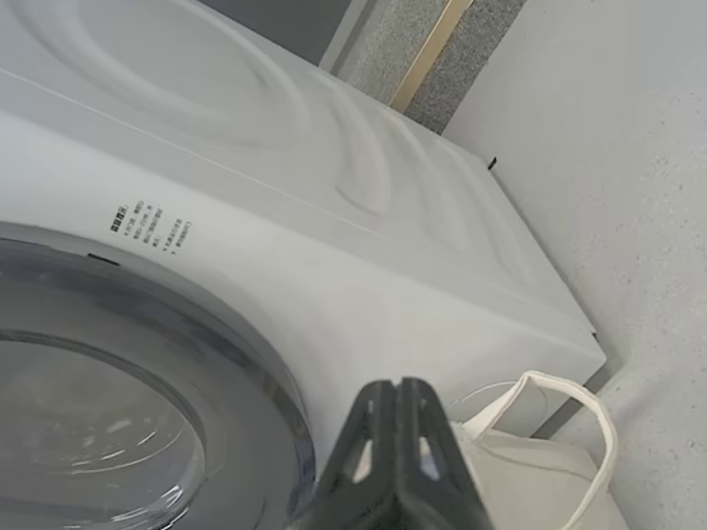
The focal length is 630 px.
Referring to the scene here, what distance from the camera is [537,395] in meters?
0.584

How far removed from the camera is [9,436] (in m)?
0.596

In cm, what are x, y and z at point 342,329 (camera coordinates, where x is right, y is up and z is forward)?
(-1.0, -5.6, 52.6)

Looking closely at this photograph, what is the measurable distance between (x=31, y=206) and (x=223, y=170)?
12.6 centimetres

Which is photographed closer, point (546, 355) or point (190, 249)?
point (190, 249)

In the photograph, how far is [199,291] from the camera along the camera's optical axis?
462 mm

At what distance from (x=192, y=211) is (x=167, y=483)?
1.077 ft

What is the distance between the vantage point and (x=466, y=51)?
105.6cm

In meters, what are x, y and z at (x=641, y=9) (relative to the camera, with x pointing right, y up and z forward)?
(0.364, 0.324, 0.790)

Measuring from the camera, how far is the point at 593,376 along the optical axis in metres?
0.638

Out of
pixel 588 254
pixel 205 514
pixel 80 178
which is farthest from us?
pixel 588 254

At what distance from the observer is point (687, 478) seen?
0.507 meters

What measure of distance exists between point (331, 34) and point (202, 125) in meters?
0.876

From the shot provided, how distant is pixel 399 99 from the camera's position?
107.9 cm

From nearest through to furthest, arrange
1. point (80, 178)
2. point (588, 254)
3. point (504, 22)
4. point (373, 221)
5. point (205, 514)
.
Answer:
1. point (80, 178)
2. point (373, 221)
3. point (205, 514)
4. point (588, 254)
5. point (504, 22)

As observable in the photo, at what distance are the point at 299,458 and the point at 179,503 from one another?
15.1 centimetres

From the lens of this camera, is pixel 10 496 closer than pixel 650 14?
Yes

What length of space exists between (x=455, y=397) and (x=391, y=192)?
0.206 metres

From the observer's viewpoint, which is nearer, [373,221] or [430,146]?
[373,221]

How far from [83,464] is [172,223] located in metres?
0.325

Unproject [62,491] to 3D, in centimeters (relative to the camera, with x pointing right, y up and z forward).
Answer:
(-29.6, -23.1, 64.1)

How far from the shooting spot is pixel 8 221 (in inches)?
17.02

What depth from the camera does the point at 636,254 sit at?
2.141 ft
